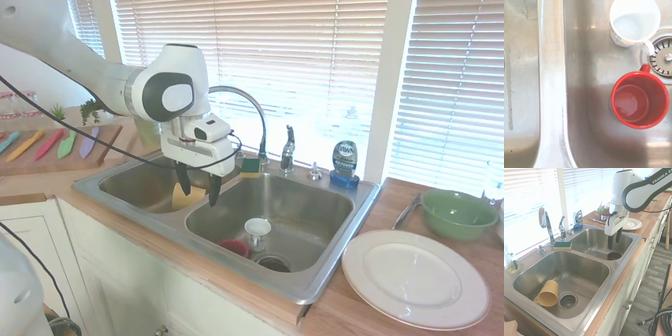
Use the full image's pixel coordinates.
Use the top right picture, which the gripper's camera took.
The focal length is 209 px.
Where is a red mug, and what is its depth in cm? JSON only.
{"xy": [640, 101], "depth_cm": 42.6}
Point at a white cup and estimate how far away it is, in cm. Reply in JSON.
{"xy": [635, 20], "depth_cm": 40.6}
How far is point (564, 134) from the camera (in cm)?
22.6
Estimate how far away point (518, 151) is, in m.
0.420
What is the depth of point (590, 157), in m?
0.286
